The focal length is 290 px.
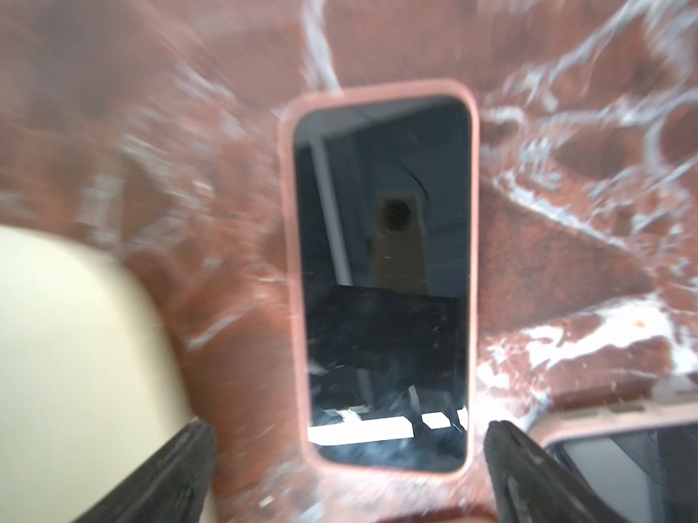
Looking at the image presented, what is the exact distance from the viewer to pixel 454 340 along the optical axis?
12.6cm

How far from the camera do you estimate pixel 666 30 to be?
100mm

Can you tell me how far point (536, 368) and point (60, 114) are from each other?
251 millimetres

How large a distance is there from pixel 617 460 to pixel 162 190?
0.748 ft

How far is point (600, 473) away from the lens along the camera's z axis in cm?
12.0

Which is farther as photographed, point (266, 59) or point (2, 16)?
point (2, 16)

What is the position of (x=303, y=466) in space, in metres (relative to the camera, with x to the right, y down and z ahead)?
(-0.023, 0.099, 0.152)

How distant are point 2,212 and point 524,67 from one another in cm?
26.2

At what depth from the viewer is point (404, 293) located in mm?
127

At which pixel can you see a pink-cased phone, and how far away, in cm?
(381, 280), 12.8 cm

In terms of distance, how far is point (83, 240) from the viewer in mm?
154

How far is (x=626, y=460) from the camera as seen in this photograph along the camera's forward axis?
0.117 m

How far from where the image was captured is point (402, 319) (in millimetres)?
129

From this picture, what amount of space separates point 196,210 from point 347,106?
84 mm

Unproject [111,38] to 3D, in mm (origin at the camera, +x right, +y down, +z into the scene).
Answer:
(-111, -97, 137)

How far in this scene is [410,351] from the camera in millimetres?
130

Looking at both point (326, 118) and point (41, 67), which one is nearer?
point (326, 118)
